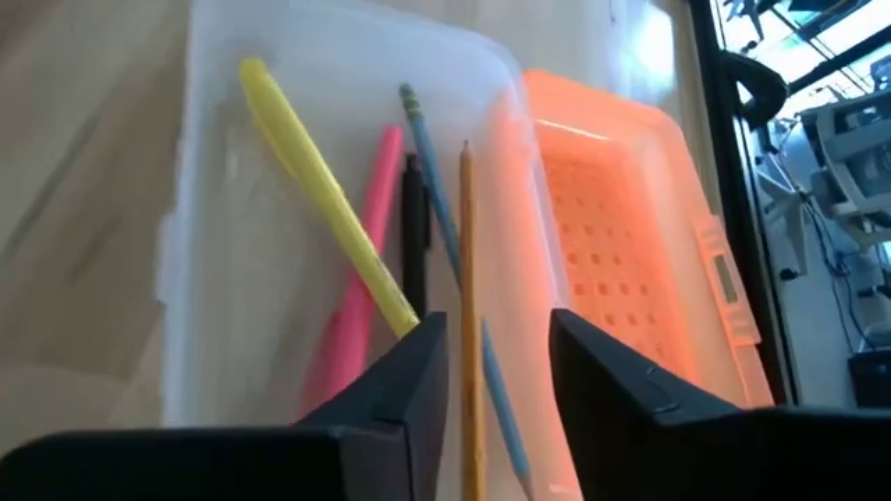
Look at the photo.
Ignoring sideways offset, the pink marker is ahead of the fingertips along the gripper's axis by 32 mm.
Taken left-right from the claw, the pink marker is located 49 mm to the left.
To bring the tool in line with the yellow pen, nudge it left.
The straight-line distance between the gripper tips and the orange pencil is 75 mm.
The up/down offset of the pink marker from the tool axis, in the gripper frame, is 33 mm down.
